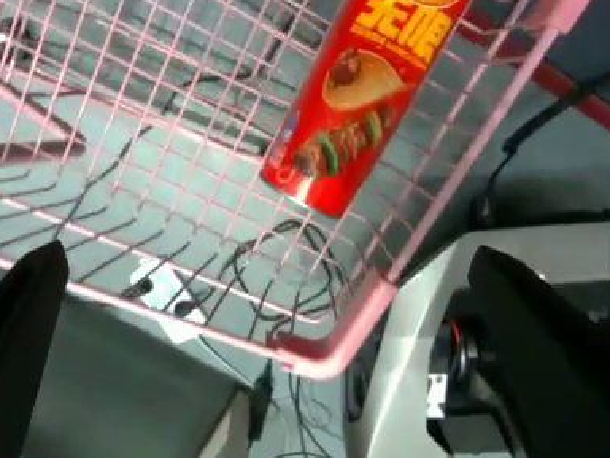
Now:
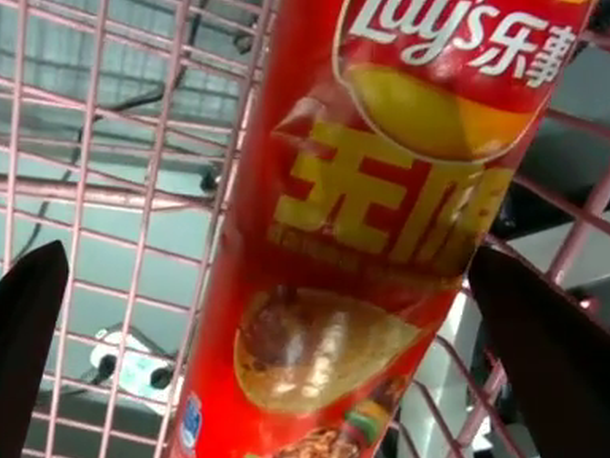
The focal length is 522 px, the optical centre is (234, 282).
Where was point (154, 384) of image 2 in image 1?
[177, 312]
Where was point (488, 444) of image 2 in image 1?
[441, 412]
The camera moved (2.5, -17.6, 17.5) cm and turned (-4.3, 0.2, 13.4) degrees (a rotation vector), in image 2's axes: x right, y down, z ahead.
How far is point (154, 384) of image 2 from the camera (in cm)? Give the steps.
In image 1: (177, 312)
Lens distortion: small
Without the rotation = (177, 312) rotated by (4.3, -0.2, -13.4) degrees = (179, 286)
Shift in y = 286 - 384 = -98 px
Pixels from centre = 286 - 282 = 4 px
Depth = (focal length * move down - pixels from centre * move ahead) / shift = (522 * (-17.6) - 4 * 17.5) / (-98) = (-9187.2 - 70) / (-98) = -9257.2 / (-98) = 94.5 cm
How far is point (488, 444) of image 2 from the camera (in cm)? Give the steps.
In image 1: (441, 412)
Lens distortion: small
Without the rotation = (441, 412) rotated by (4.3, -0.2, -13.4) degrees = (456, 321)
Shift in y = 321 - 444 = -123 px
Pixels from centre = 321 - 282 = 39 px
Depth = (focal length * move down - pixels from centre * move ahead) / shift = (522 * (-17.6) - 39 * 17.5) / (-123) = (-9187.2 - 682.5) / (-123) = -9869.7 / (-123) = 80.2 cm
